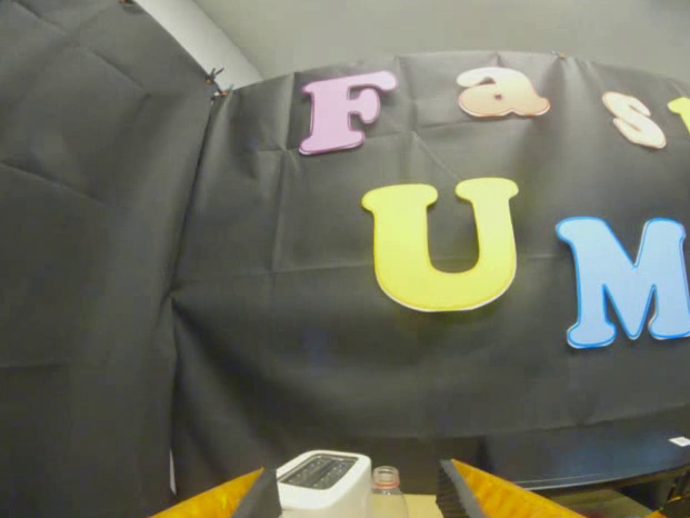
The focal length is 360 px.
> I need the depth offset of pixel x=422, y=179 relative to pixel x=388, y=514, please.
Options: 0.111 m | 0.051 m | 0.528 m | 0.243 m
0.528 m
> Distance between pixel x=388, y=514 and the white toaster at x=316, y=510 please
Options: 0.045 m | 0.092 m
0.092 m
> which is nearer, the white toaster at x=316, y=510 or pixel x=169, y=196
Options: pixel x=169, y=196 | the white toaster at x=316, y=510
the white toaster at x=316, y=510
